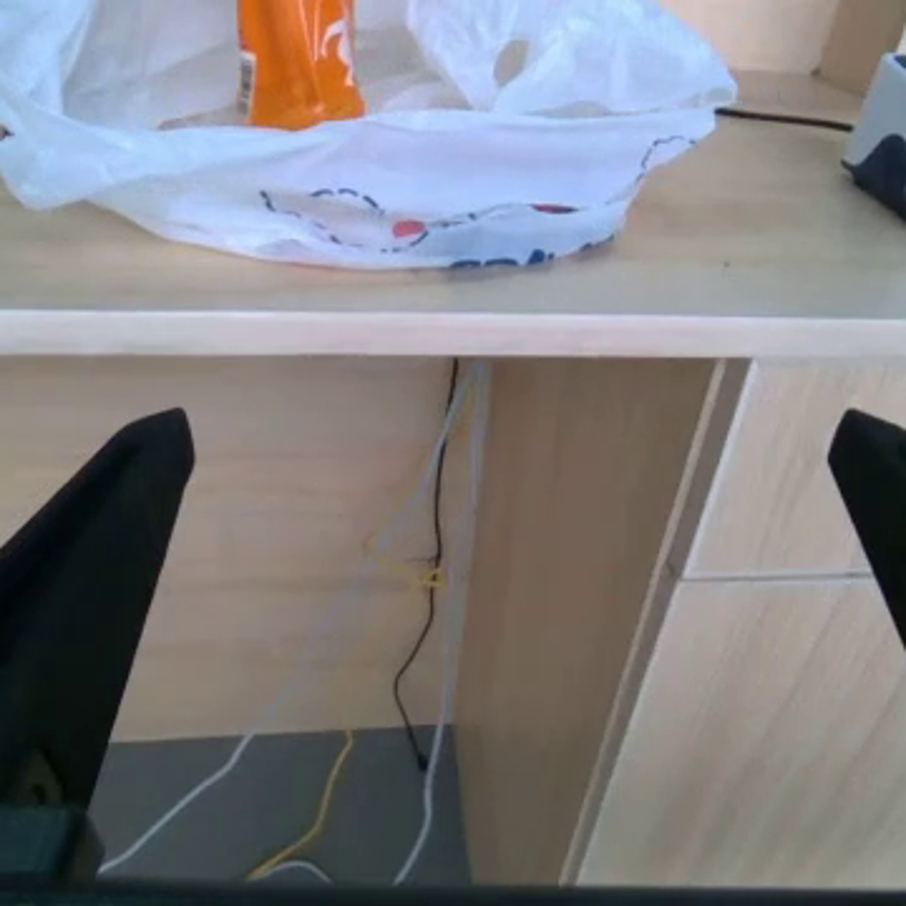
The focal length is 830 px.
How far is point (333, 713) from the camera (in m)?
1.236
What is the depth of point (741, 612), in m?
0.459
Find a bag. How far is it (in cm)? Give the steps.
Position in the image: (383, 190)
Endpoints: (3, 134), (708, 134)
Size in pixels = 708 - 3 = 705 px
Real size: about 30.7 cm
Distance = focal length * real size / size in pixels = 830 * 30.7 / 705 = 36.1 cm
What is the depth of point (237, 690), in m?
1.186
